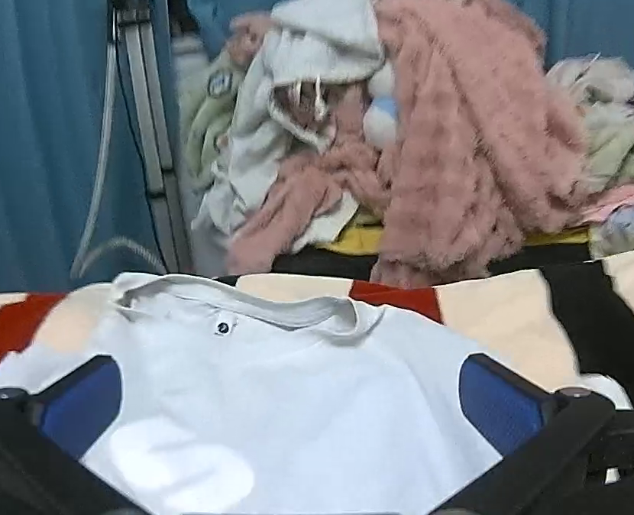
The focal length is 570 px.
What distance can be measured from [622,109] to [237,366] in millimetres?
1165

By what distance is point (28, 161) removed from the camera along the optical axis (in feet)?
4.77

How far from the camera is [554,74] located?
129.8 cm

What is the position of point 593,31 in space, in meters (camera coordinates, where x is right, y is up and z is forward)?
(0.813, 0.641, 1.416)

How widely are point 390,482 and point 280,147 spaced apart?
84.1 centimetres

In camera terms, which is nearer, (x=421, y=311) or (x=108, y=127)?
(x=421, y=311)

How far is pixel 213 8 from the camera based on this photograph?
1.35 metres

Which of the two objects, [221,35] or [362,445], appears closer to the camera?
[362,445]

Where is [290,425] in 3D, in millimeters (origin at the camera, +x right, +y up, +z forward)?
(-19, -127, 416)

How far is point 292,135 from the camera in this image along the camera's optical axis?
108.9cm

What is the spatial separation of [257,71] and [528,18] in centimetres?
76.0

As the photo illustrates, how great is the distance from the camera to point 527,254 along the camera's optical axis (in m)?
1.05

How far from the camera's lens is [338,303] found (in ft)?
1.66

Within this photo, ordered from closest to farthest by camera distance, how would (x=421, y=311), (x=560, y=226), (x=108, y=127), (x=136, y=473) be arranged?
(x=136, y=473)
(x=421, y=311)
(x=560, y=226)
(x=108, y=127)

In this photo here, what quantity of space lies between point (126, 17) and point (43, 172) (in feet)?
1.88

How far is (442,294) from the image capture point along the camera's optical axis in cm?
55.7

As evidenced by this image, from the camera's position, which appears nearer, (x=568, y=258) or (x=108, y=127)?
(x=568, y=258)

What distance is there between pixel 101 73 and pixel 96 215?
1.280 feet

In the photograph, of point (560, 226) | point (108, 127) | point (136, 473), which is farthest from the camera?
point (108, 127)

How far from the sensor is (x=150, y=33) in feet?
4.00

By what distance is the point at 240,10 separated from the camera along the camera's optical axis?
1353 millimetres

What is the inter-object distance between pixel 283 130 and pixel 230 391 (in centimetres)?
73.4

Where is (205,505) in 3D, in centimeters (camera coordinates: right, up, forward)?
(-7.2, -16.6, 34.9)
